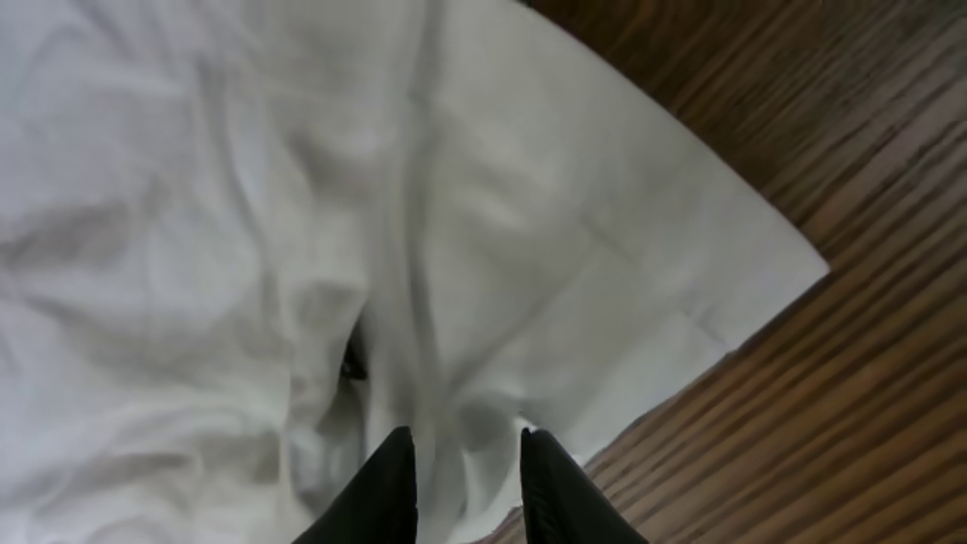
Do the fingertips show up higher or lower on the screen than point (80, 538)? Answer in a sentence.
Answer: The fingertips are higher in the camera image.
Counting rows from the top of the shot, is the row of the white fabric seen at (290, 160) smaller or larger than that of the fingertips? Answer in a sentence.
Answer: The row number is smaller for the white fabric seen at (290, 160).
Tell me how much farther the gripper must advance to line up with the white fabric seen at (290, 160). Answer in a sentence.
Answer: Along the tool axis, the white fabric sits beyond the tool tip by 40 millimeters.
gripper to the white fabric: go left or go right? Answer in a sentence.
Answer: With respect to the fingers, the white fabric is located on the left.
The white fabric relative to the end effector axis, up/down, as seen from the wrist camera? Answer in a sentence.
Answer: In the tool frame, the up-or-down offset from the tool line to the white fabric is 48 millimeters up.
